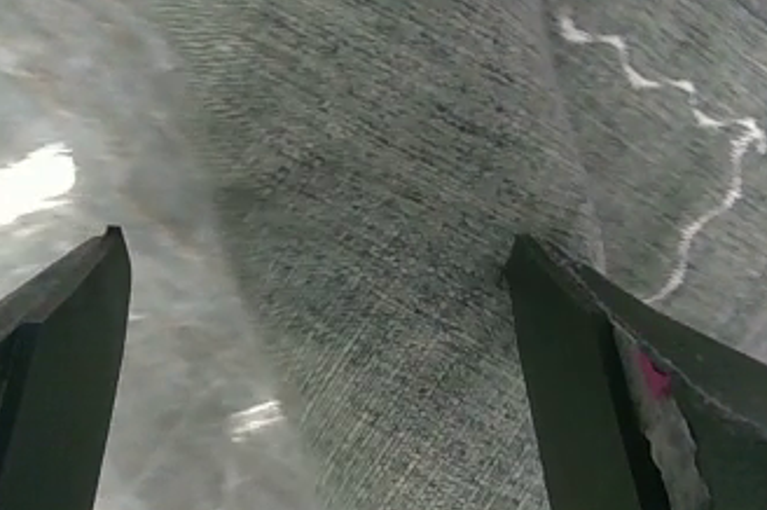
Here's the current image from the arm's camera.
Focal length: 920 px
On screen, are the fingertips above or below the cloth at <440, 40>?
Below
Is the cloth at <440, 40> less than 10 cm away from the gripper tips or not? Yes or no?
Yes
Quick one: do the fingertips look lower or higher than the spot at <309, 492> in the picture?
Higher
